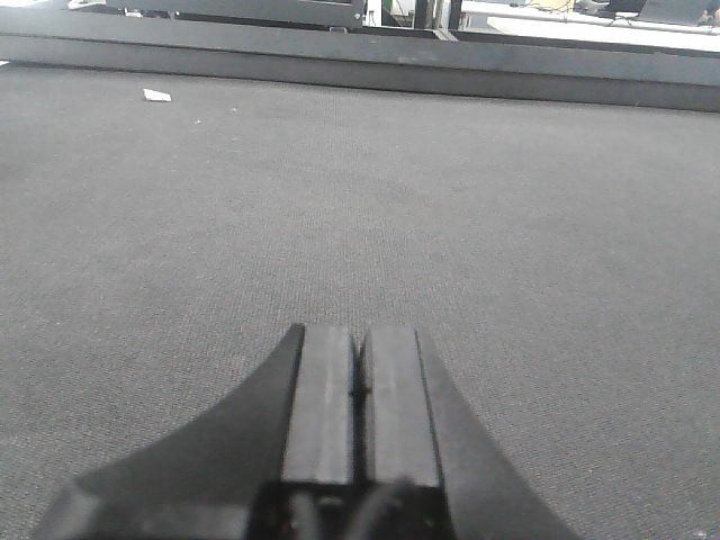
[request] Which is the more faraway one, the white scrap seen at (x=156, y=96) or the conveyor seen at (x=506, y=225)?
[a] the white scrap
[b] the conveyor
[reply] a
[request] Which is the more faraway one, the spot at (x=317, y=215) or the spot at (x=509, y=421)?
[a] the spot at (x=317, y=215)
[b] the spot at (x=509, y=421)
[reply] a
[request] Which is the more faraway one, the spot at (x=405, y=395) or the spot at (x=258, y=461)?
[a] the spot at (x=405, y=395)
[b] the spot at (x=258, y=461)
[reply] a
